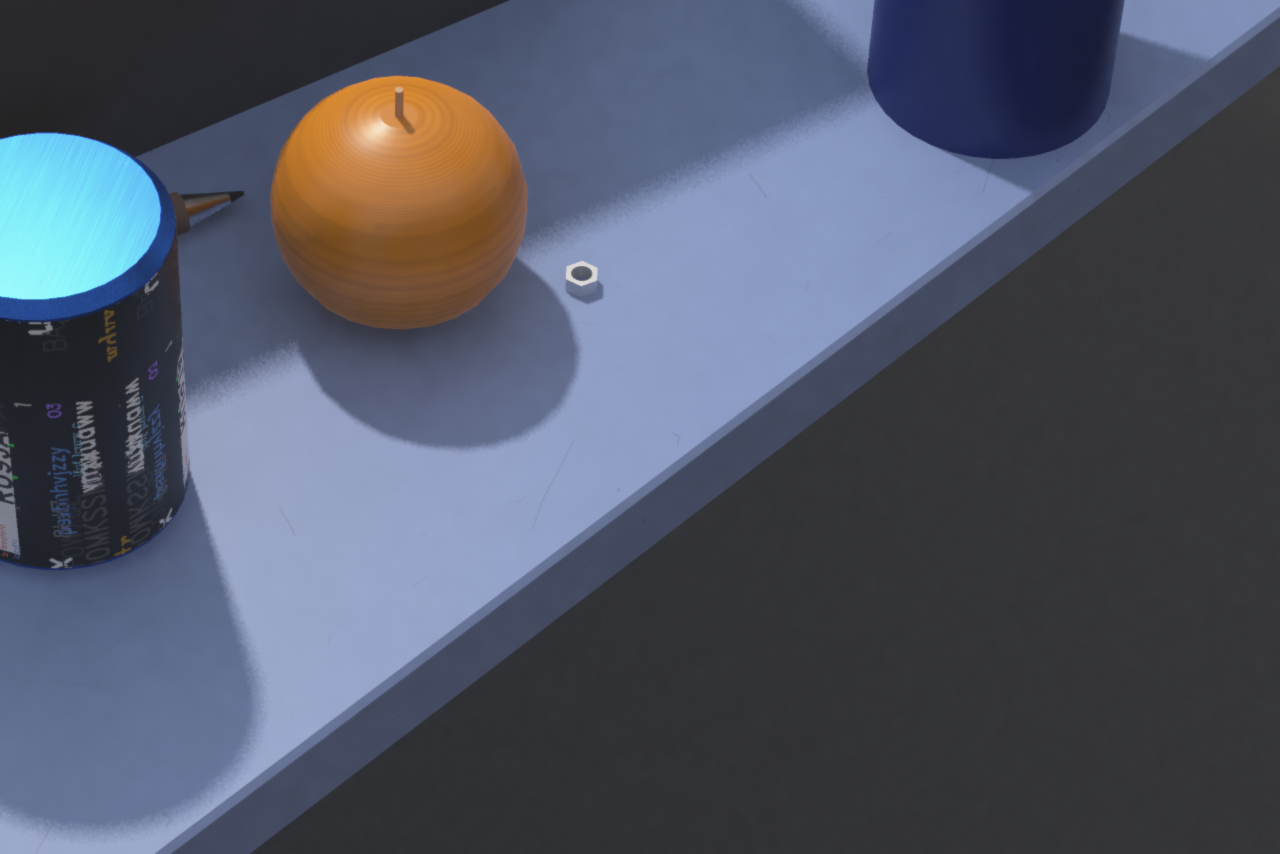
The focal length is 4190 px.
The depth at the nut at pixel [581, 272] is 4.3 ft.
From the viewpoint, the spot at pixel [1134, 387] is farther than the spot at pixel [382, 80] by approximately 3.0 ft.
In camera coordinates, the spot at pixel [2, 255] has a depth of 3.8 ft.
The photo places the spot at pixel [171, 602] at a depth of 4.0 ft.
